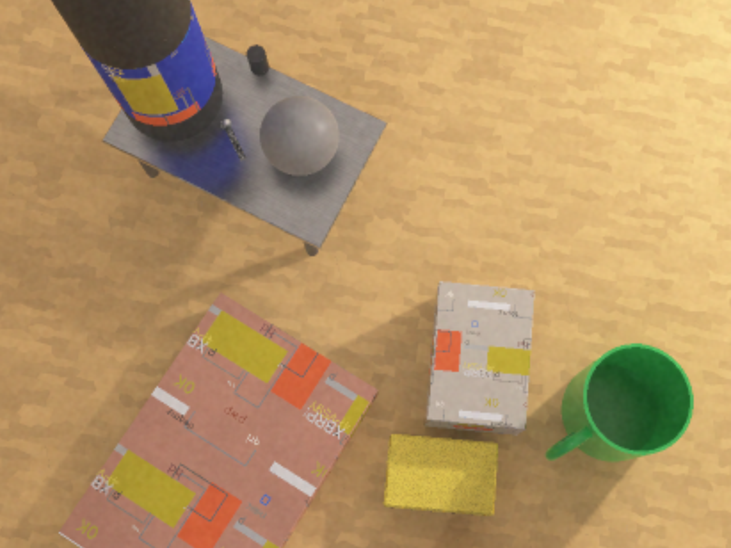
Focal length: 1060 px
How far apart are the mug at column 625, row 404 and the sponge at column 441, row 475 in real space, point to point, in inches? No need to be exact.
7 in
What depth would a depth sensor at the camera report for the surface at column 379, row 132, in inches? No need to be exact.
36 in
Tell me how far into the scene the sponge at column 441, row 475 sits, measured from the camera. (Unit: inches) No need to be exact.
36 in
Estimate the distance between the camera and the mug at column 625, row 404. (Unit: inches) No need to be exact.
38 in
